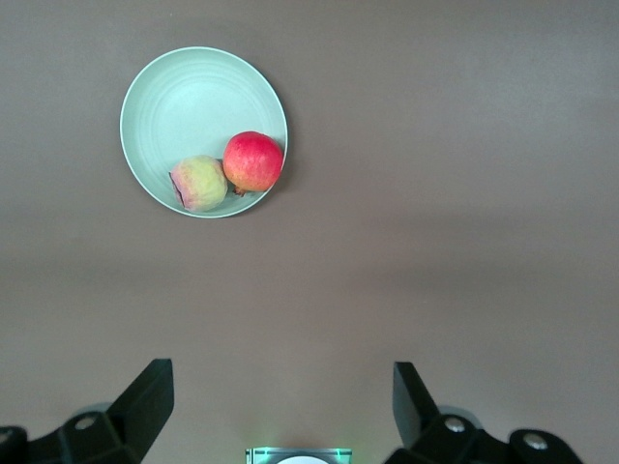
What distance separates the point at column 178, row 364 from the camera, in centimeters? Answer: 61.2
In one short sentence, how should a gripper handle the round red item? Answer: It should be grasped gently around its sides and lifted straight up.
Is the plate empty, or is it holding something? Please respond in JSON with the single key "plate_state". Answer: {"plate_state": "holding something"}
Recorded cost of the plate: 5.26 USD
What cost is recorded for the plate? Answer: 5.26 USD
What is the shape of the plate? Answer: Round
